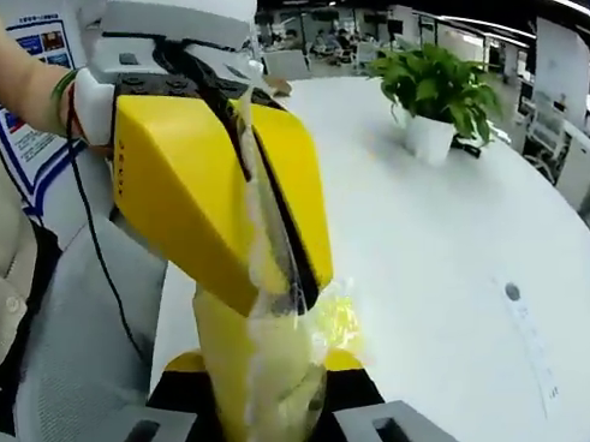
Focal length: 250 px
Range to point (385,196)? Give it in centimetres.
Roughly 53.1 cm from the viewpoint.
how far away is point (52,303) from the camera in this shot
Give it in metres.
Close to 0.202 m.
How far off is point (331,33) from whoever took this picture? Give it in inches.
185.4 in, roughly.
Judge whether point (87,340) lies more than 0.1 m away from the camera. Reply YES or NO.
YES
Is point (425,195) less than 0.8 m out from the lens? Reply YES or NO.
YES
